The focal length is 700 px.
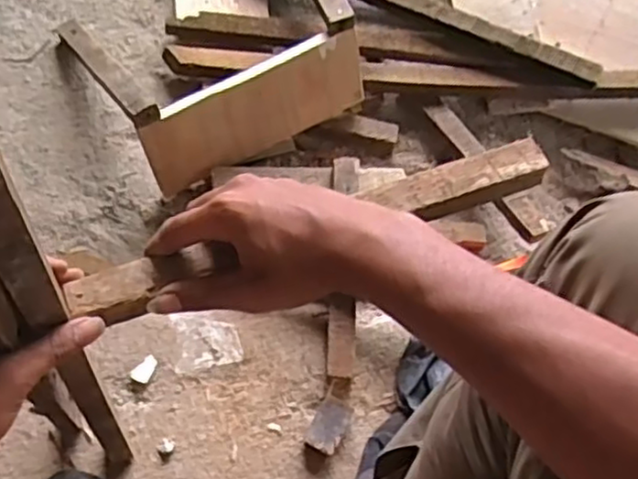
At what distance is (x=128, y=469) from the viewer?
27.78 inches

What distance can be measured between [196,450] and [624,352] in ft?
1.654

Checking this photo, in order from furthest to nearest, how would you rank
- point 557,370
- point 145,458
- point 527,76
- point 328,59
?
point 527,76, point 328,59, point 145,458, point 557,370

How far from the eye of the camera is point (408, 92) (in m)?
0.968

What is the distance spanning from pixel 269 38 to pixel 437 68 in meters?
0.227

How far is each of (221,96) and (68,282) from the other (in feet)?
1.436

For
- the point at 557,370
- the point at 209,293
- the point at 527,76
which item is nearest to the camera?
the point at 557,370

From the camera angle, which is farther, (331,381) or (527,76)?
(527,76)

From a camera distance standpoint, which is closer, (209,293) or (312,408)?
(209,293)

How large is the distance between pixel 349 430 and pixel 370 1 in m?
0.579

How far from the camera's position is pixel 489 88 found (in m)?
0.953

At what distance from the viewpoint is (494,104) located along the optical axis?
966 mm

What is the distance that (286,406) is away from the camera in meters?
0.760

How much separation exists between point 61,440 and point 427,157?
0.575 meters

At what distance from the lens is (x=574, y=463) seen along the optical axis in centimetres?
34.0

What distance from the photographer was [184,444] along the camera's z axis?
2.379 feet

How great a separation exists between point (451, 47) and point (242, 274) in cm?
65.6

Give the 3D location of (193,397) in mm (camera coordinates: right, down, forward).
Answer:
(-137, 172, 749)

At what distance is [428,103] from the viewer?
0.967 m

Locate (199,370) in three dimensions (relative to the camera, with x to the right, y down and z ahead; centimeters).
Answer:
(-13.3, 14.5, 76.5)

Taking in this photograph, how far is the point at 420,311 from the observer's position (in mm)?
373

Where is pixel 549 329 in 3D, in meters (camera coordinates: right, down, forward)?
(0.109, 0.043, 0.347)

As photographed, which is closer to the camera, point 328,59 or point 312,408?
point 312,408
